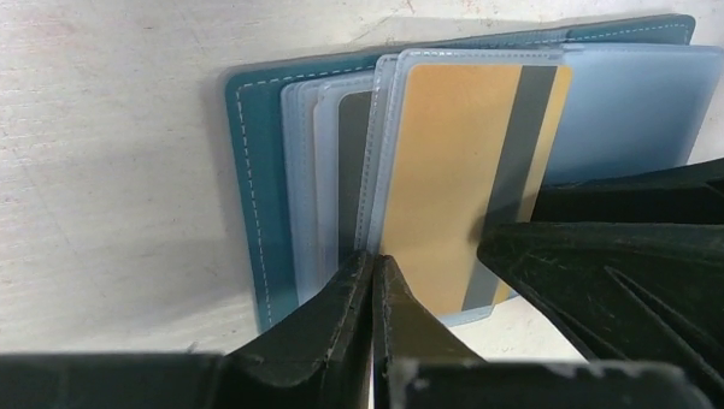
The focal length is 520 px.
[INFO] estimated depth of the spot at pixel (202, 320): 6 inches
[INFO] the spot at pixel (287, 43) distance to camera: 5 inches
[INFO] camera depth of the spot at pixel (469, 241): 6 inches
